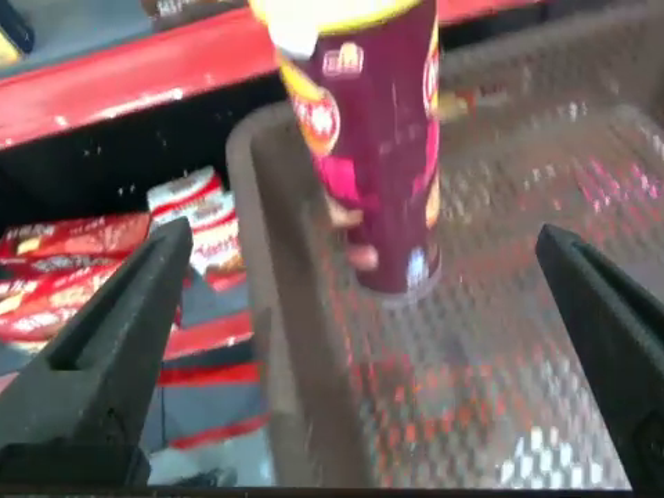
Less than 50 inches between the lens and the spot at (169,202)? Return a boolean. true
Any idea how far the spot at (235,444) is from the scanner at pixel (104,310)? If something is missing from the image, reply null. null
